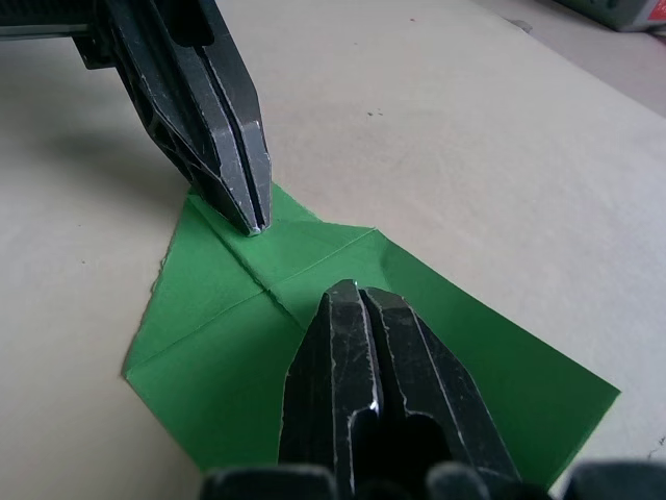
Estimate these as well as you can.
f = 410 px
Check which of the spot at <111, 259> and the spot at <545, 433> is farther from the camera.
=> the spot at <111, 259>
If I drew a straight line from the spot at <426, 274> to the spot at <509, 224>, how long would it be, in centimetres?
=> 4.6 cm
Is the spot at <509, 224> nearer the camera than the spot at <560, 301>, or is it the reverse?
=> the spot at <560, 301>
What is the true 3D distance from the spot at <111, 259> to the spot at <560, 301>, in centimetres?
=> 12.8 cm
quick check: the spot at <640, 184> or the spot at <476, 235> closer to cam?
=> the spot at <476, 235>
